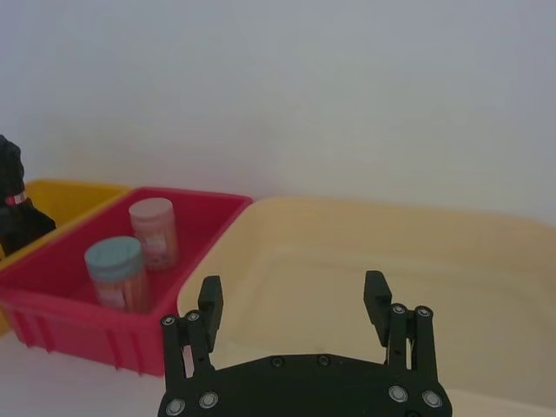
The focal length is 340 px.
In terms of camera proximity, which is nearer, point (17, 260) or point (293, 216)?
point (17, 260)

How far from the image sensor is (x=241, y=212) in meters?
0.418

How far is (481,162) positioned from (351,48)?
0.616ft

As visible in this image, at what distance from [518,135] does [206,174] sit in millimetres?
369

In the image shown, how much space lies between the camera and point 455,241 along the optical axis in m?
0.391

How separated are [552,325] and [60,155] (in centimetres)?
66.2

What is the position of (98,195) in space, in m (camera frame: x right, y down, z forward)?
(-0.265, -0.019, 0.508)

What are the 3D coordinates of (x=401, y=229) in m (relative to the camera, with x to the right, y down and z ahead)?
(0.148, 0.025, 0.402)

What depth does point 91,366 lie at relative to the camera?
0.296 m

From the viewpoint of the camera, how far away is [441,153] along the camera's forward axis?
378 mm

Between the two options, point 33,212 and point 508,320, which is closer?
point 508,320

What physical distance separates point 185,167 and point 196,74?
0.416 ft

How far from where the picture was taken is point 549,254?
34.9 centimetres

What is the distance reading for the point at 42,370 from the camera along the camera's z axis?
295 mm

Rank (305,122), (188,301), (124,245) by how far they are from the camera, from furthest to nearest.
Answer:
1. (305,122)
2. (124,245)
3. (188,301)

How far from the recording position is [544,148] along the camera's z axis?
0.348 meters

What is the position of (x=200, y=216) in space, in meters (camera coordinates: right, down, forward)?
(-0.106, 0.011, 0.480)

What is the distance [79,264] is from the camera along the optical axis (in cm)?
39.0

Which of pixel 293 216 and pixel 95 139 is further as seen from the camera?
pixel 95 139

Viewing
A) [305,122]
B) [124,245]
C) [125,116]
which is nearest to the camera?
[124,245]

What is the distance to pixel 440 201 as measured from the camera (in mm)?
400

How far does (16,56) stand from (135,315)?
1.468ft

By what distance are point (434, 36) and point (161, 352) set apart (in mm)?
378
